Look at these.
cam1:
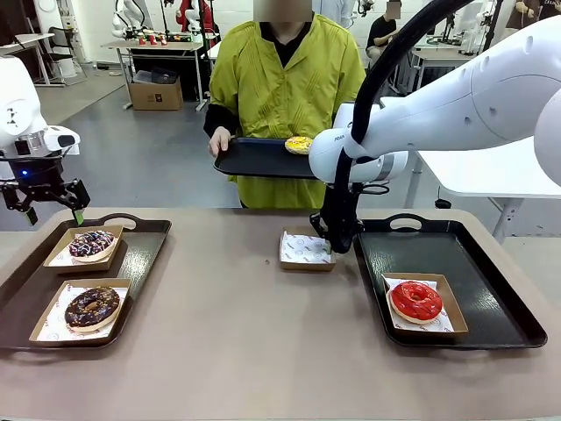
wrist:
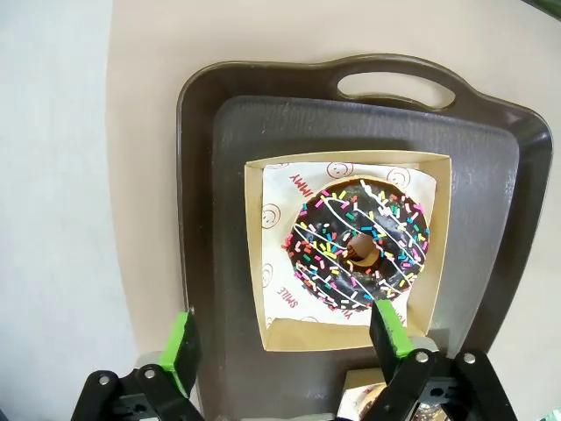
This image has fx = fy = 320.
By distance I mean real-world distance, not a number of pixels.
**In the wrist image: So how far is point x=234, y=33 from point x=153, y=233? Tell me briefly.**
Straight line: 16.4 centimeters.

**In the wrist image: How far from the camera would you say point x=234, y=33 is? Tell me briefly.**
About 19.3 centimeters from the camera.

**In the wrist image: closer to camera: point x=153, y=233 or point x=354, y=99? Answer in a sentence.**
Pretty sure it's point x=354, y=99.

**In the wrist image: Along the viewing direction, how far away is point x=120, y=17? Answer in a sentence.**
Its depth is about 18.7 centimeters.

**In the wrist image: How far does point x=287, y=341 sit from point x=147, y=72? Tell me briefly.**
roughly 22.5 centimeters

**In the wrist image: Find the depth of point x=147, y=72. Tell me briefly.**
20.2 centimeters.

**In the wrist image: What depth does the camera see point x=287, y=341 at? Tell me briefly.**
Somewhere near 22.6 centimeters.

